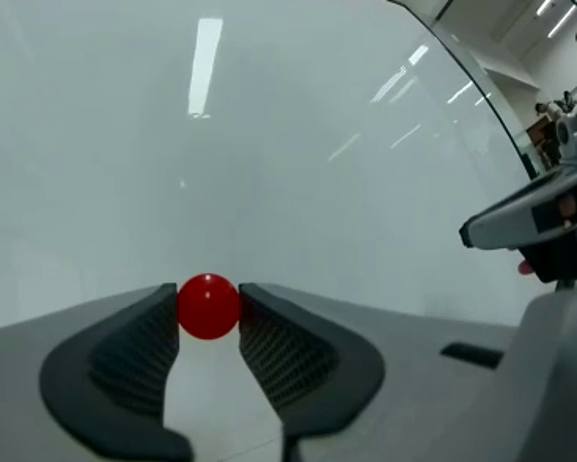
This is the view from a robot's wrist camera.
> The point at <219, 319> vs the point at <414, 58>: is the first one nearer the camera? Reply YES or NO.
YES
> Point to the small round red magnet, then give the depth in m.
<209, 308>, 0.11 m
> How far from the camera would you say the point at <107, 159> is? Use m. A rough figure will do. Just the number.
0.15
